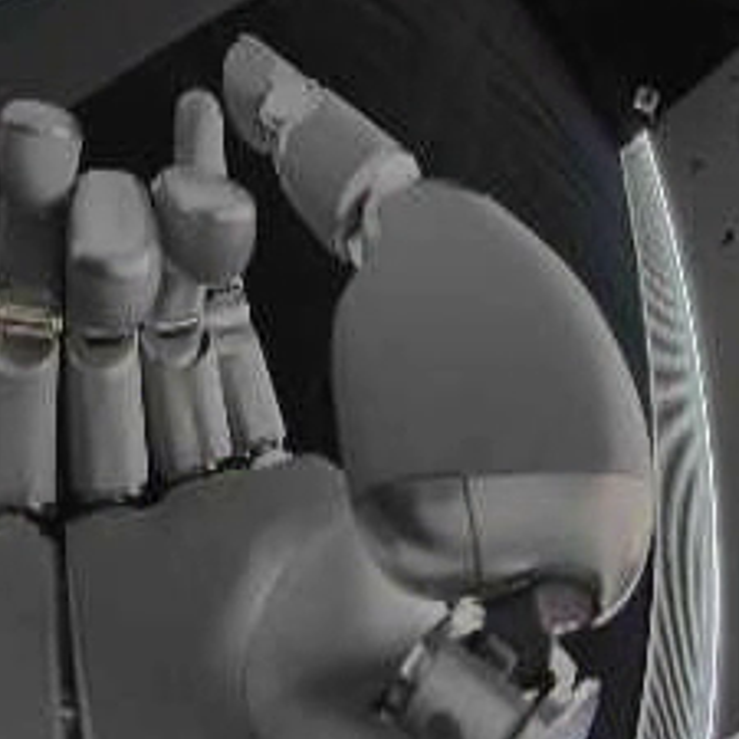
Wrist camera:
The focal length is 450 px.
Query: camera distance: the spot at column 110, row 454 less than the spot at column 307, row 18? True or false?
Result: true
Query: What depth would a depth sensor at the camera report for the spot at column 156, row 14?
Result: 27 cm
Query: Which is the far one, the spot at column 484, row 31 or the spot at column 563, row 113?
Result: the spot at column 563, row 113
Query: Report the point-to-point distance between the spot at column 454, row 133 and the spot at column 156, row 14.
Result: 126 cm
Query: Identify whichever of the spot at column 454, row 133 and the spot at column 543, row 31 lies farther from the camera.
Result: the spot at column 543, row 31
